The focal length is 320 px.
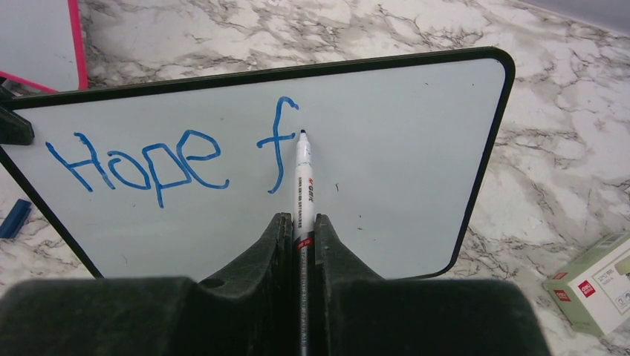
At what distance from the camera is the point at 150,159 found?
0.190m

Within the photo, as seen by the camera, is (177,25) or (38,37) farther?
(177,25)

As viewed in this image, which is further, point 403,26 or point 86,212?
point 403,26

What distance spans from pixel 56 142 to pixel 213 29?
0.291m

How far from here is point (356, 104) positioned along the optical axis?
0.185 meters

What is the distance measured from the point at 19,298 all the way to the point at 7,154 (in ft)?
0.668

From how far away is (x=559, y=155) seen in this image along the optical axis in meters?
0.390

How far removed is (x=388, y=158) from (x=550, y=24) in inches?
16.82

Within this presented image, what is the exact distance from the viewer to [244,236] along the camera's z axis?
24.0cm

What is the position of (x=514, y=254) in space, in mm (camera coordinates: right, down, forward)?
(216, 81, 349)

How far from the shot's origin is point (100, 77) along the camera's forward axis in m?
0.378

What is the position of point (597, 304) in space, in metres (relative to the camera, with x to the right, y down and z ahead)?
(0.269, 0.119, 0.305)

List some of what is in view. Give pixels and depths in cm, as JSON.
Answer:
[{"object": "small green-white box", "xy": [594, 289], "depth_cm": 30.9}, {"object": "white marker", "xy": [303, 182], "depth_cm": 14.3}]

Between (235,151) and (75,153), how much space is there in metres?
0.089

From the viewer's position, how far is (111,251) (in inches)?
9.15

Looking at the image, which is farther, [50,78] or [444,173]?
[50,78]

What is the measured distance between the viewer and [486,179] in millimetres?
373

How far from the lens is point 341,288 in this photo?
1.32 inches
